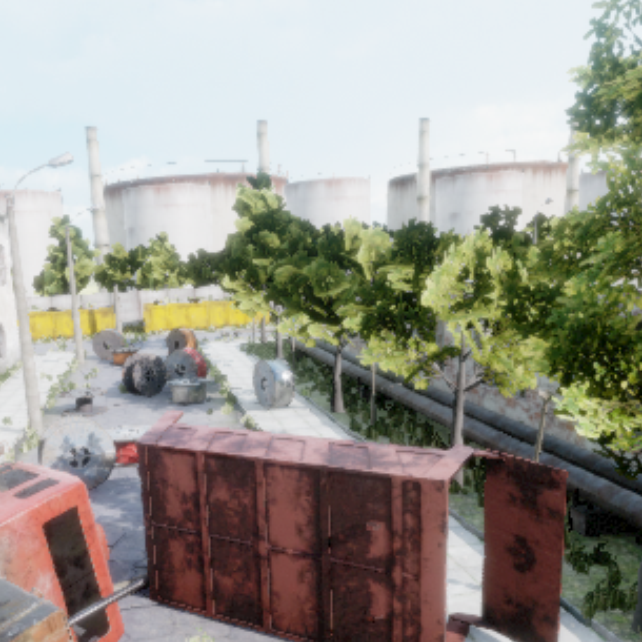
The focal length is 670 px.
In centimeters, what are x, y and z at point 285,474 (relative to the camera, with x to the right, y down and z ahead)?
(-59, 246, 1036)

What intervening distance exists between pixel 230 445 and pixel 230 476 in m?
0.71

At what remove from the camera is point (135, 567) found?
1321 cm

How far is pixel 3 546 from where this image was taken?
8097 mm

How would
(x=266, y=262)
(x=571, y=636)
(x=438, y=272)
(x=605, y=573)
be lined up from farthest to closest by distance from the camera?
1. (x=266, y=262)
2. (x=438, y=272)
3. (x=605, y=573)
4. (x=571, y=636)

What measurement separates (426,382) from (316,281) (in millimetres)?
7710

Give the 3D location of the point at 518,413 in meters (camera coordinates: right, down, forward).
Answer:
(6.62, 3.35, 23.78)

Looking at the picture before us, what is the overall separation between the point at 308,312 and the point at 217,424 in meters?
5.66

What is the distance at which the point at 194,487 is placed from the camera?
11151 mm

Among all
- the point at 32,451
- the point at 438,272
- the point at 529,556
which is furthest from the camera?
the point at 32,451

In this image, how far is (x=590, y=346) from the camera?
31.4 feet

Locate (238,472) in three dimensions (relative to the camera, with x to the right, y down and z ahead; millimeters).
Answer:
(-1373, 2528, 10726)

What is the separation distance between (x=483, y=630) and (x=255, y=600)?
382cm

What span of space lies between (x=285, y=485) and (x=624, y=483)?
8.69m

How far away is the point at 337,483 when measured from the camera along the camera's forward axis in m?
9.99

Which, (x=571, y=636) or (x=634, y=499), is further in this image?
(x=634, y=499)

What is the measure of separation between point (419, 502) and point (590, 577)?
5.62 meters

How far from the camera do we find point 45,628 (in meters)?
5.80

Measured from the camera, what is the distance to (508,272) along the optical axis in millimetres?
16124

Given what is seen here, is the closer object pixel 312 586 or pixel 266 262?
pixel 312 586

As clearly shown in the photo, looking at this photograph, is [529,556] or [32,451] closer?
[529,556]

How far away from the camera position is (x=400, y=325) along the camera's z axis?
17209 mm

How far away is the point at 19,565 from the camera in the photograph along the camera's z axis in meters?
8.28
